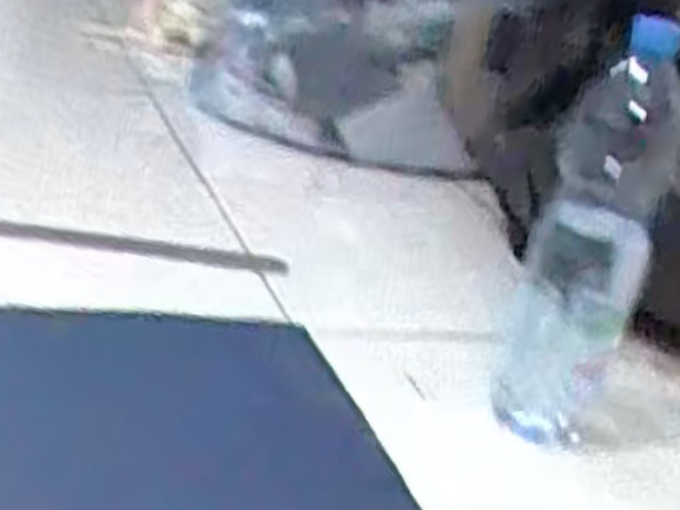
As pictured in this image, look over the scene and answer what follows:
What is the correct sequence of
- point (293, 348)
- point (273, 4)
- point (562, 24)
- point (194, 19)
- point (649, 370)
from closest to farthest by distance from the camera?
point (293, 348)
point (649, 370)
point (273, 4)
point (562, 24)
point (194, 19)

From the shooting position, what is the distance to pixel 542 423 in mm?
849

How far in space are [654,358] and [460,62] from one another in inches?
21.64

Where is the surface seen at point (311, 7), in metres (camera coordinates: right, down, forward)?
(-0.039, -0.335, 1.385)

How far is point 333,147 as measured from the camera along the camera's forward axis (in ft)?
4.708

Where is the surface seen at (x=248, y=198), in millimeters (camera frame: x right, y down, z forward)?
(-140, -87, 1553)

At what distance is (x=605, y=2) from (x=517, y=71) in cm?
17.9

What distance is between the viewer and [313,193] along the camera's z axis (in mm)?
1534

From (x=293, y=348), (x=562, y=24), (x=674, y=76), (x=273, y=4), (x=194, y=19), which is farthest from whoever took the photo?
(x=194, y=19)

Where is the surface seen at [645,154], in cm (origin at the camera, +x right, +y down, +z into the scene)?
(24.3, -8.0, 82.9)

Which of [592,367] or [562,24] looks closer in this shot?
[592,367]

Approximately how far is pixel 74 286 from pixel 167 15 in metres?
0.871

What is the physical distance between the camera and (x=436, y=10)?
50.17 inches

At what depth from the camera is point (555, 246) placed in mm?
814

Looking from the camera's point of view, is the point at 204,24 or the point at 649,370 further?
the point at 204,24

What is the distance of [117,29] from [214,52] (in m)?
0.178

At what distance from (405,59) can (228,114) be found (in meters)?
0.287

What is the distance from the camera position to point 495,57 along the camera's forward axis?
65.36 inches

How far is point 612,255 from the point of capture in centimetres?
80.8

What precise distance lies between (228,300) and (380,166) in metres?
0.496

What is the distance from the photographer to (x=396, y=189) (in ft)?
4.893

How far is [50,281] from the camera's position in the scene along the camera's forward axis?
39.55 inches

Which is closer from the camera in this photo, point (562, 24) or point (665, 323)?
point (665, 323)
